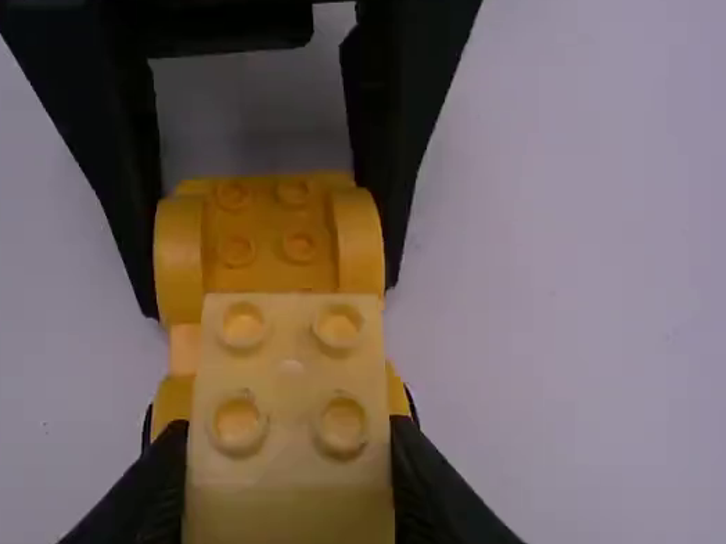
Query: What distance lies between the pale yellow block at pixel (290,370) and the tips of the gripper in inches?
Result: 0.5 inches
